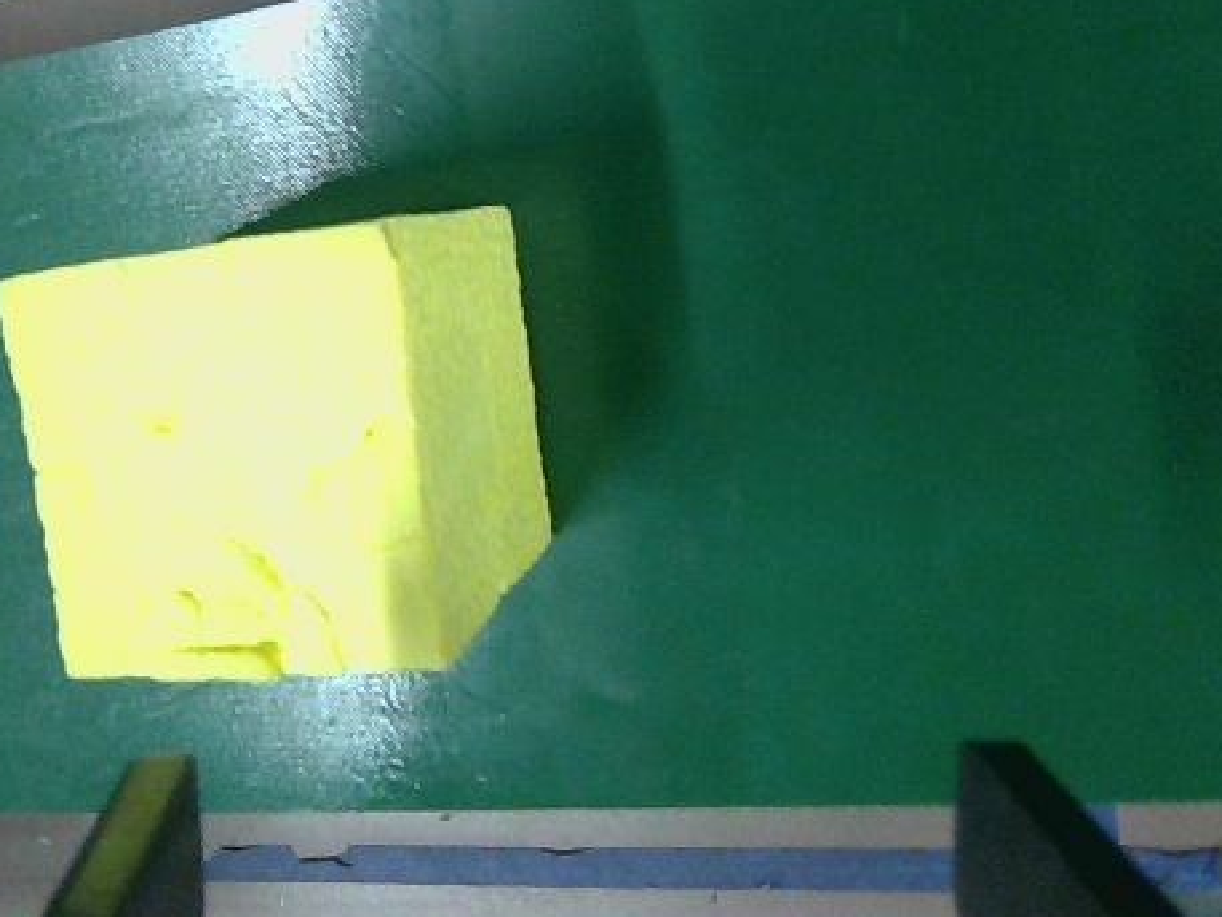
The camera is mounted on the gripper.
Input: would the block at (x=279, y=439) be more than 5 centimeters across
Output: Yep
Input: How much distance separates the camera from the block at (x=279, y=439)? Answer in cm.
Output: 16.2
